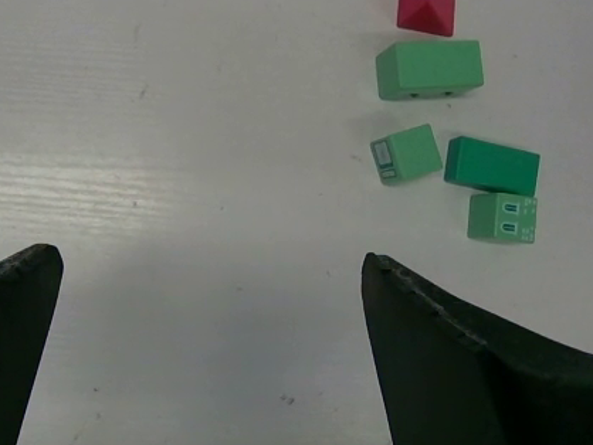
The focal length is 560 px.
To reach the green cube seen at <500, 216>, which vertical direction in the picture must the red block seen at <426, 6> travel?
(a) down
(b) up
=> (a) down
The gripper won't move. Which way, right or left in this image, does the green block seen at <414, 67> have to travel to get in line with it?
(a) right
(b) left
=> (b) left
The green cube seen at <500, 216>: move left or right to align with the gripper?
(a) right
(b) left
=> (b) left
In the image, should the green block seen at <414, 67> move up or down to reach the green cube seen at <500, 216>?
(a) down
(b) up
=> (a) down
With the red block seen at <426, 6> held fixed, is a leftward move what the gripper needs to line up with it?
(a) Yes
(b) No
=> (b) No
